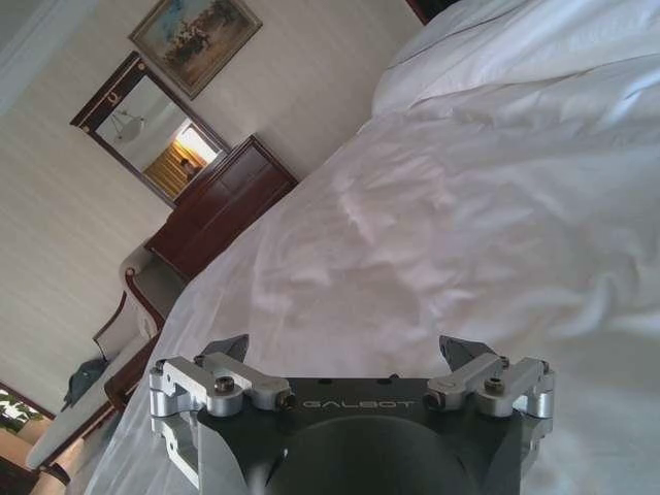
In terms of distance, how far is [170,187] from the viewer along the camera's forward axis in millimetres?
3305

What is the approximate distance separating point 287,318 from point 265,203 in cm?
245.3

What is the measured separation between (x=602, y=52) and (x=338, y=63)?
3009 mm

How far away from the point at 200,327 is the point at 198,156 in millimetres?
2612

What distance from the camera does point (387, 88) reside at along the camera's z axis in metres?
1.288

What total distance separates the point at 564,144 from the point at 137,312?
319.4cm

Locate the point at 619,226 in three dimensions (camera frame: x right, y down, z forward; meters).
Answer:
(0.223, -0.019, 0.305)

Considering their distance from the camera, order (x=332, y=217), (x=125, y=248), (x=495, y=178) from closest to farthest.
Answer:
1. (x=495, y=178)
2. (x=332, y=217)
3. (x=125, y=248)

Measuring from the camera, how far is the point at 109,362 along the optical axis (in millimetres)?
3614

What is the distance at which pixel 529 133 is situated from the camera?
1.719 ft

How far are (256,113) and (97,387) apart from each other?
8.192 ft

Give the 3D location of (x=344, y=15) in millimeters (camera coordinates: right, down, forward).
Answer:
(146, -1813, 3091)

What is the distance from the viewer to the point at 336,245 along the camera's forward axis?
698mm

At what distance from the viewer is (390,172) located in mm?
716

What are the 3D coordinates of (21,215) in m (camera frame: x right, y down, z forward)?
(-2.478, -0.294, 3.254)

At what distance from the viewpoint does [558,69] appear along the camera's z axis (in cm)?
54.7

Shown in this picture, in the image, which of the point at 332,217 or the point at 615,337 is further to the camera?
the point at 332,217

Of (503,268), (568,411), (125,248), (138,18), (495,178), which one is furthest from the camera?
(125,248)

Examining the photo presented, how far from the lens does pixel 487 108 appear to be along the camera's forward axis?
668 millimetres

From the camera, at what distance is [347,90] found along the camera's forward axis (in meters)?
3.261

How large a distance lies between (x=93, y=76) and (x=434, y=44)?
301.4 cm

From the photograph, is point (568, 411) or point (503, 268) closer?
point (568, 411)
